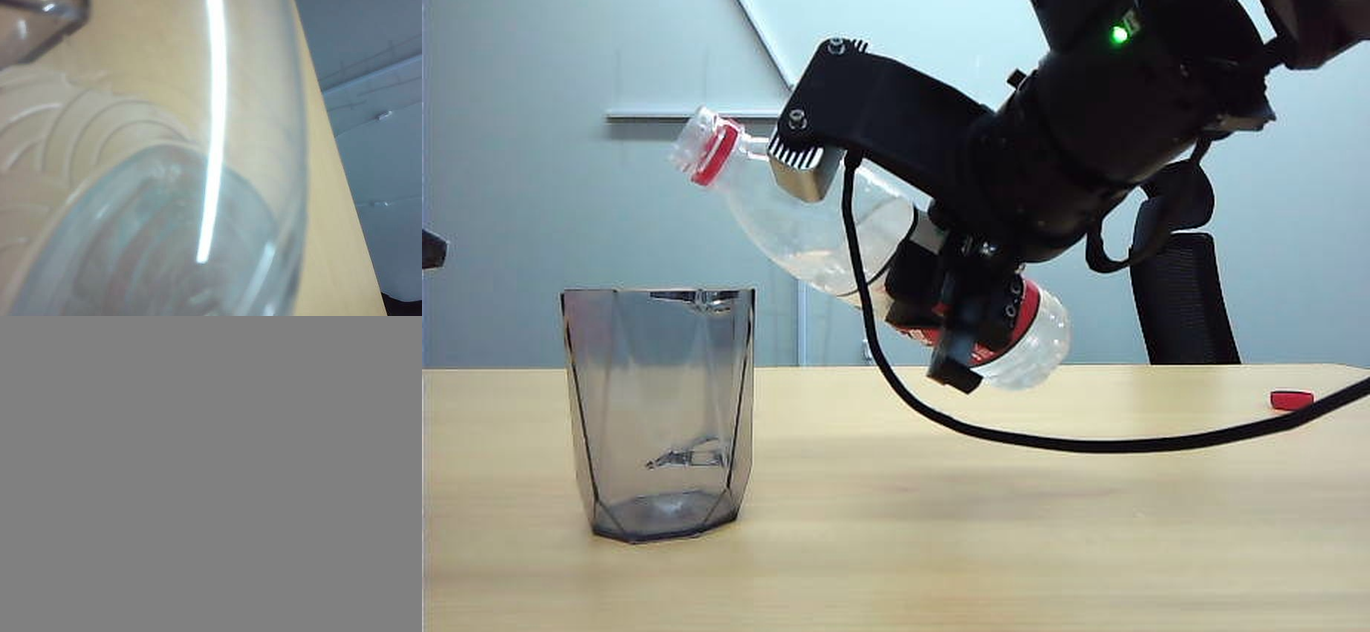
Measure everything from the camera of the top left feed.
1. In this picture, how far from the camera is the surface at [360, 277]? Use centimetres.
About 51.7 centimetres from the camera.
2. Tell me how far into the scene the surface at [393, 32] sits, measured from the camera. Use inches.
The surface at [393, 32] sits about 61.4 inches away.
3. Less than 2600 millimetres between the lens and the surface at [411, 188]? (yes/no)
Yes.
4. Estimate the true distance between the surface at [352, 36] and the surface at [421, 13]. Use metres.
approx 0.302 metres
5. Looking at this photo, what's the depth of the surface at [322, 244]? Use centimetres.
Maybe 43.4 centimetres.
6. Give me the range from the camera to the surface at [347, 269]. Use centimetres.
Somewhere near 48.2 centimetres.
